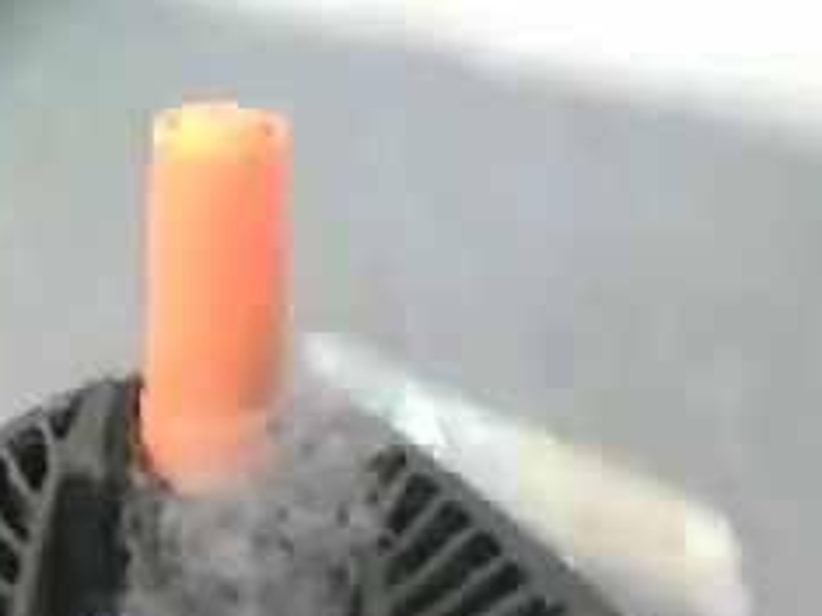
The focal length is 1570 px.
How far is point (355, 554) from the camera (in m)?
0.114
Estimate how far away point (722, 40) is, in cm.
55.4
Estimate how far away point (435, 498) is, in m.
0.115
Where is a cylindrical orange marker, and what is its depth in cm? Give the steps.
Location: (218, 243)
Edge pixels: (211, 489), (221, 104)
Size in the image = √((221 − 211)² + (489 − 104)²) = 385 px
Real size ≈ 2.9 cm
Depth = focal length × real size / size in the image = 1570 × 2.9 / 385 = 11.8 cm
